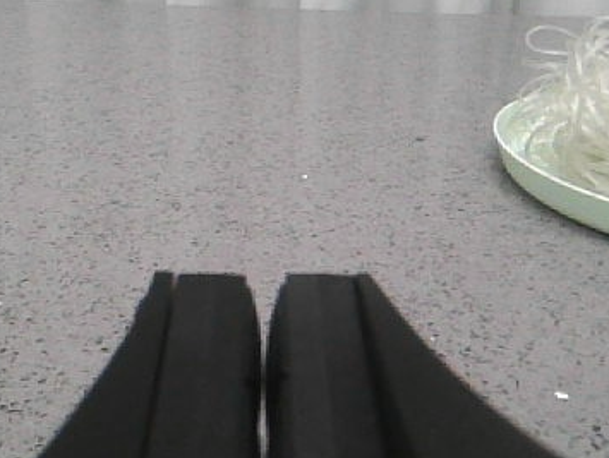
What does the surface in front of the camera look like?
Grey with dark speckles
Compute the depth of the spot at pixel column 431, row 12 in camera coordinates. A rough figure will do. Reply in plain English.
In camera coordinates, the spot at pixel column 431, row 12 has a depth of 78cm.
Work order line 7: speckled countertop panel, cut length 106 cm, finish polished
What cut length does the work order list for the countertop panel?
106 cm
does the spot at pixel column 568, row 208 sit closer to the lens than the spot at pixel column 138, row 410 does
No.
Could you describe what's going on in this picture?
A mostly empty, speckled grey surface stretches away from the camera. At the right edge is a pale green plate holding a pile of translucent, noodle-like strands. Two dark gripper fingers reach in from the bottom.
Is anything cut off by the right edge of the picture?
Yes, a plate of strands
